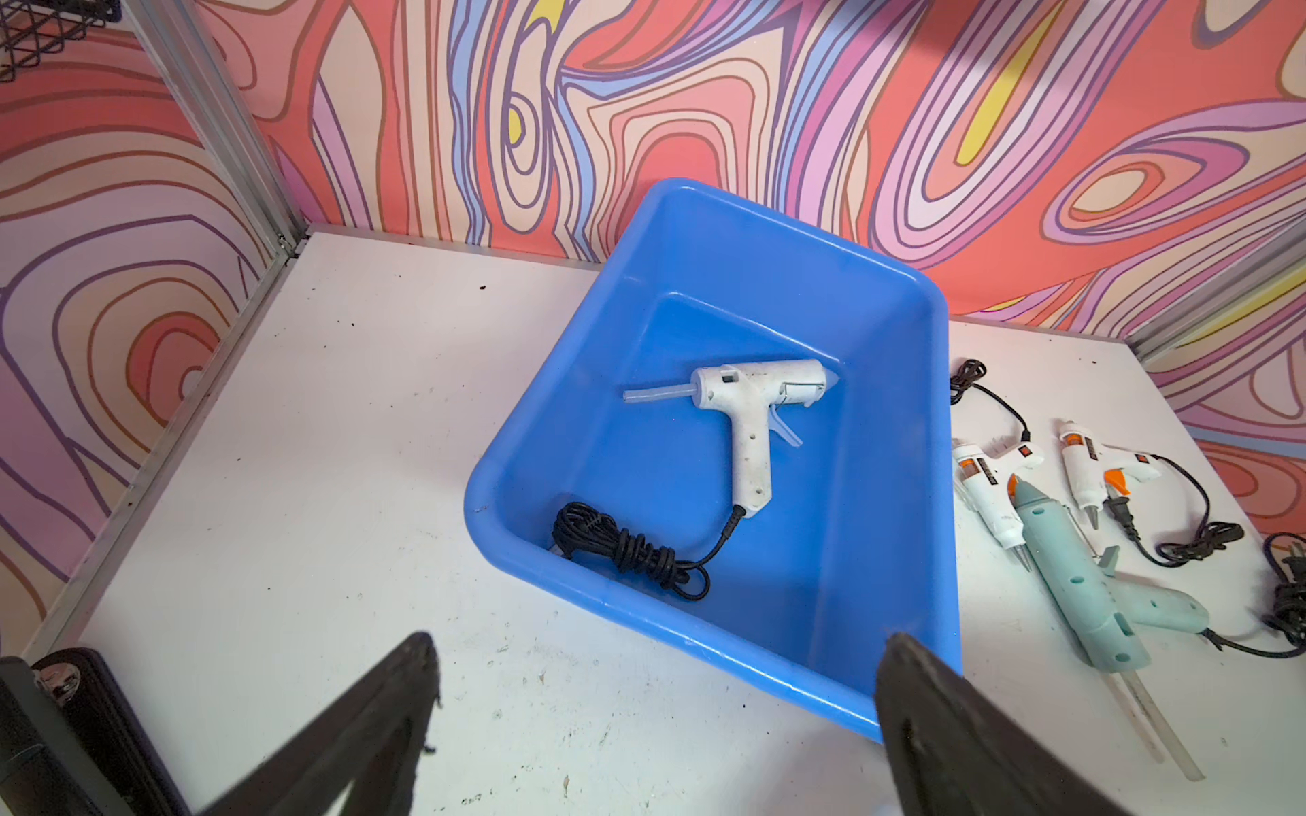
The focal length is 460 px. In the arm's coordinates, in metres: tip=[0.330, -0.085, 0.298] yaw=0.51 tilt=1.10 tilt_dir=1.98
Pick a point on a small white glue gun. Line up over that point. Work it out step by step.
Small white glue gun: at (745, 389)
Going straight down, the gripper lands at: (582, 723)
Error right in the image ≈ 0.139 m
Error up in the image ≈ 0.261 m
Image right, in the arm's axes = (cos(yaw), sin(yaw)) = (cos(0.51), sin(0.51)) = (0.873, 0.488)
Image up, in the arm's axes = (-sin(yaw), cos(yaw)) = (-0.488, 0.873)
Move = error right · image right + error up · image up = 0.139 · (0.873, 0.488) + 0.261 · (-0.488, 0.873) = (-0.006, 0.296) m
Goal = tip + move = (0.330, -0.085) + (-0.006, 0.296) = (0.324, 0.211) m
Distance to move = √((-0.006)² + 0.296²) = 0.296 m
Lined up before the move (within 0.02 m)? 0.296 ≥ 0.02, so no
